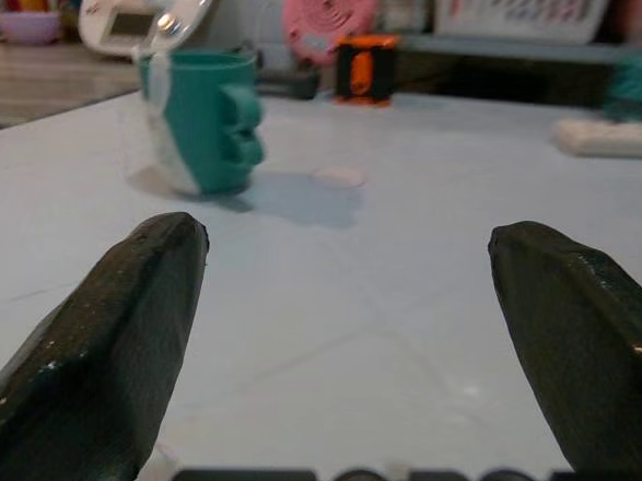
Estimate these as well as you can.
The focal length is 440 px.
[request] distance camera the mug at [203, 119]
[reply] 29.3 cm.
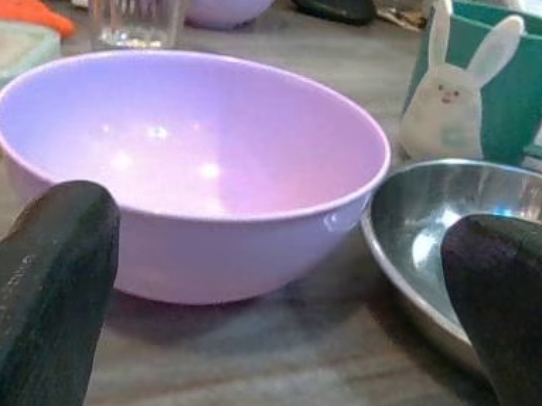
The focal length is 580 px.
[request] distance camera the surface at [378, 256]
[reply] 21.0 cm.
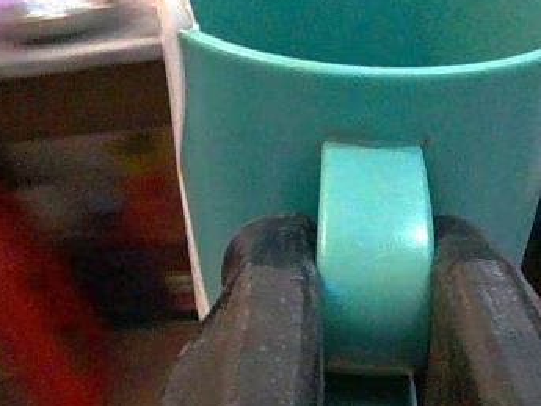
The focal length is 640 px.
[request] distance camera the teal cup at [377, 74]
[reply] 8.8 cm.
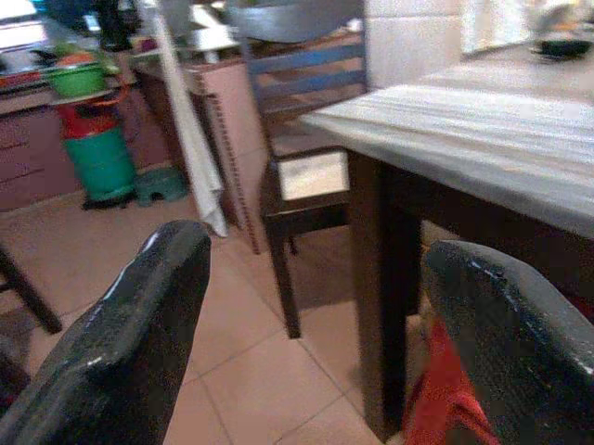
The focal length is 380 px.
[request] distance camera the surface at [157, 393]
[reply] 6.8 cm.
